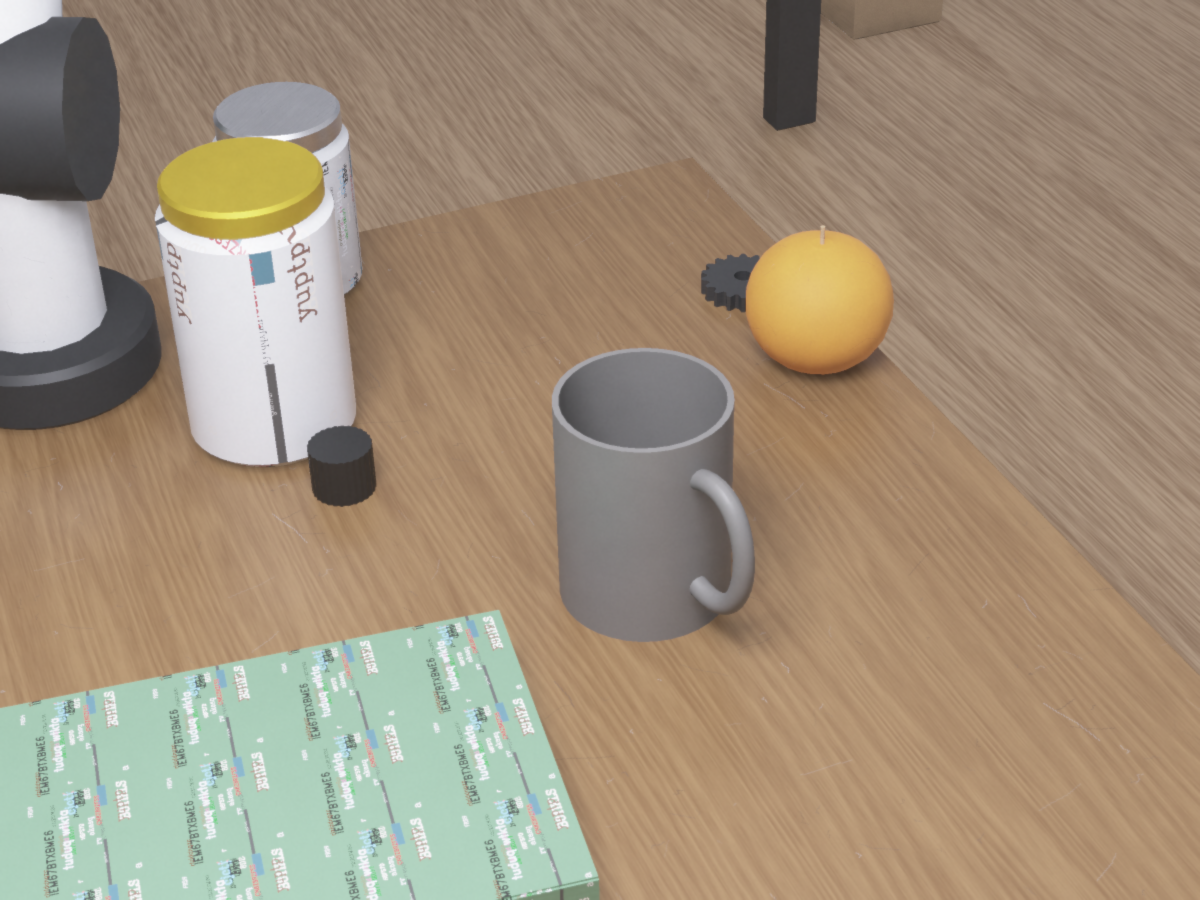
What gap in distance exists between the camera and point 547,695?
936 mm

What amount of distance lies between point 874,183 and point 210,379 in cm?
217.9

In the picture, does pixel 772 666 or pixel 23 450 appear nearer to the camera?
pixel 772 666

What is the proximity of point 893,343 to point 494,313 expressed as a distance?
5.340 ft

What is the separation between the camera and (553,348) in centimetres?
116.5

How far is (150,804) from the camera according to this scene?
84.1cm

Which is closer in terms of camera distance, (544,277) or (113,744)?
(113,744)

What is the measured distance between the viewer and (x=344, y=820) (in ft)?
2.730

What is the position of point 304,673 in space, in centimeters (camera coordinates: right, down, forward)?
(-12.8, 9.7, 90.3)

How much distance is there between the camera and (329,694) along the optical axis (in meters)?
0.892

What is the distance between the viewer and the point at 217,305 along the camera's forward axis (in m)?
1.016

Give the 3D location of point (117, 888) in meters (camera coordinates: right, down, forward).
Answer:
(-0.187, 0.170, 0.805)

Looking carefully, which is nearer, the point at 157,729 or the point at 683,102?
the point at 157,729

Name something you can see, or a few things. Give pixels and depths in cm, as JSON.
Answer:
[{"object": "mug", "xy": [648, 501], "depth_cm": 91.6}]

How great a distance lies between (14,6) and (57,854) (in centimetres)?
43.4

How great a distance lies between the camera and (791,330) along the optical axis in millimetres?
1097

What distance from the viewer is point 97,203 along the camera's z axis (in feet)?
10.196

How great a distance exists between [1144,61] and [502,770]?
2838 mm
